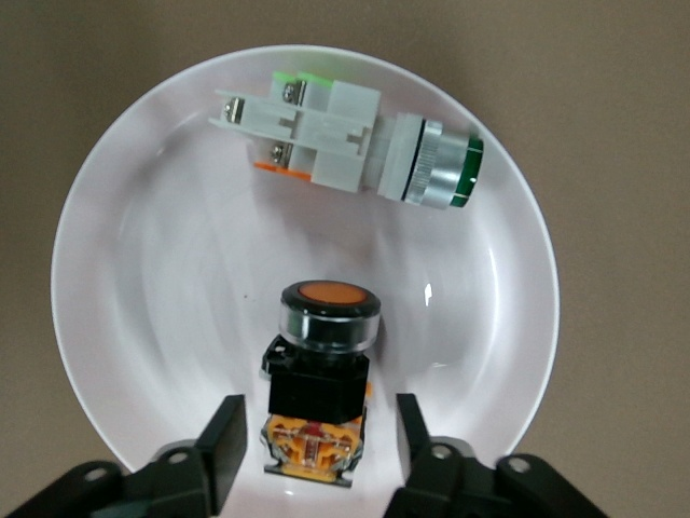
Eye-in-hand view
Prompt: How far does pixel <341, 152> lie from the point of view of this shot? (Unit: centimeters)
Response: Approximately 12.2 centimeters

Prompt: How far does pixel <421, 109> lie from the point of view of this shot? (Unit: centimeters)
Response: Approximately 13.6 centimeters

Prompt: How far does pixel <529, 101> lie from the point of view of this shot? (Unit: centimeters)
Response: Approximately 14.9 centimeters

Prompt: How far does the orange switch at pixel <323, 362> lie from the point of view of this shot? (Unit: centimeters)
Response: Approximately 14.1 centimeters

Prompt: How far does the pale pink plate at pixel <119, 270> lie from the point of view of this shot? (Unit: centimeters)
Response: Approximately 16.9 centimeters

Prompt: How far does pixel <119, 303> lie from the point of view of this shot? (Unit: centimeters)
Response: Approximately 17.1 centimeters

